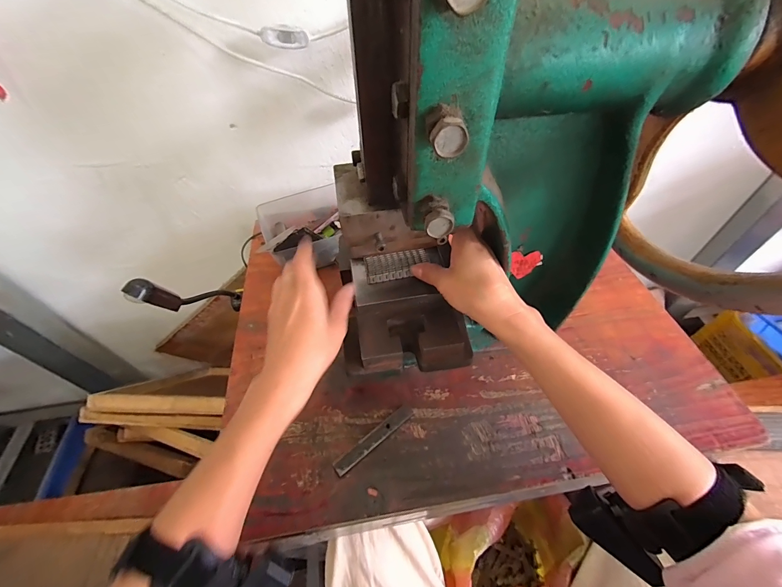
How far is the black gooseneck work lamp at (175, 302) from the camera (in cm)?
40.8
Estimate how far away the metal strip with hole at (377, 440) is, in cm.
36.6
